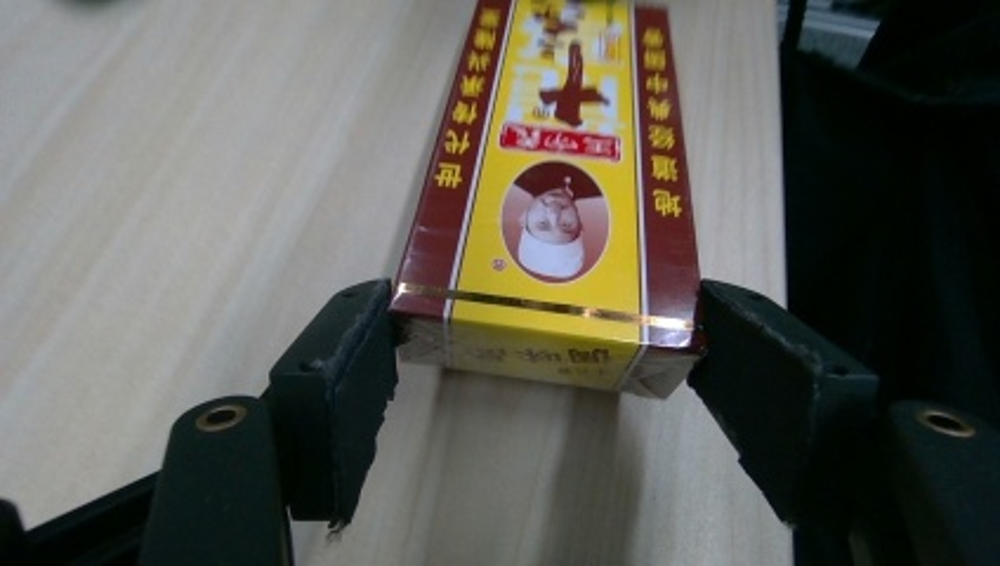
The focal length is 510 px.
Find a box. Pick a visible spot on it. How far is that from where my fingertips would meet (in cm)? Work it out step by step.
Where the fingertips would meet: pixel (543, 317), depth ≈ 11.4 cm
Box: pixel (545, 279), depth ≈ 9.1 cm
Ahead = object depth - fingertip depth = 9.1 - 11.4 = -2.3 cm
Right of the fingertips ≈ -0.1 cm
Down from the fingertips ≈ -0.8 cm
Total distance = √(ahead² + right² + down²) = √((-2.3)² + (-0.1)² + (-0.8)²) = 2.4 cm
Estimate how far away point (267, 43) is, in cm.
17.8
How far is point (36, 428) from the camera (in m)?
0.121
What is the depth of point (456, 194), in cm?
10.0
